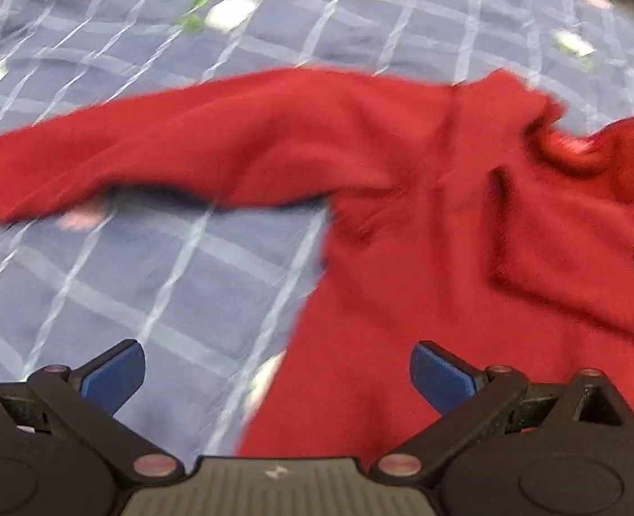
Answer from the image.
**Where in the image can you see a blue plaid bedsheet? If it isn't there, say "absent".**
(161, 21)

